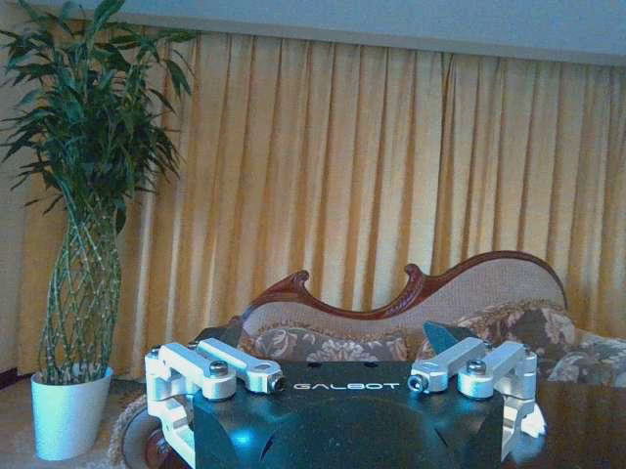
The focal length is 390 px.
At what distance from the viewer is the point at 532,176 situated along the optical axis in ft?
8.38

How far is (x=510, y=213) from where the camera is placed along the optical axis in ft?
8.39

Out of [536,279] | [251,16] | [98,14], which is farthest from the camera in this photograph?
[251,16]

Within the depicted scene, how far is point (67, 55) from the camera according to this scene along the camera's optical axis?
175.2cm

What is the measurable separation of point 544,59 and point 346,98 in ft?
4.30

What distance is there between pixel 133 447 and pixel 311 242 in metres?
1.63

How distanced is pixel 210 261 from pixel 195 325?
43.0 centimetres

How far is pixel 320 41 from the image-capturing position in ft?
8.22

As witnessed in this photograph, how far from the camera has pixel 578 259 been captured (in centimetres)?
255.5

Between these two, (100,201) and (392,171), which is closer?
(100,201)

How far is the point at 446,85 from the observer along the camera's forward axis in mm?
2530

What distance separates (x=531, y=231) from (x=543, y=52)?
1.13m

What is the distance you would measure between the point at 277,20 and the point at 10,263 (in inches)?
86.07

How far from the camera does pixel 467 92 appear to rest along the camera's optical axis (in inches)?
100.16

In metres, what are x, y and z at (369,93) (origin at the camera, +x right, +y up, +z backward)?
(0.355, 0.953, -2.511)

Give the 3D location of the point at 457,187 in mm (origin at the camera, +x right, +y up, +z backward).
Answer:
(939, 344, -2539)

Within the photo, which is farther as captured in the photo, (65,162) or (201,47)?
(201,47)

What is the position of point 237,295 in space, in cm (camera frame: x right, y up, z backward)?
(-50.4, -36.7, -250.7)

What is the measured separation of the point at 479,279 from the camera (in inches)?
76.46

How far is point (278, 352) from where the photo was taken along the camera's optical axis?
1630mm

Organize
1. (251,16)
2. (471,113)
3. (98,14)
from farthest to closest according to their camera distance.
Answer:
1. (471,113)
2. (251,16)
3. (98,14)

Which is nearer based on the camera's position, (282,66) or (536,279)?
(536,279)

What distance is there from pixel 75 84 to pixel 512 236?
261.1 centimetres
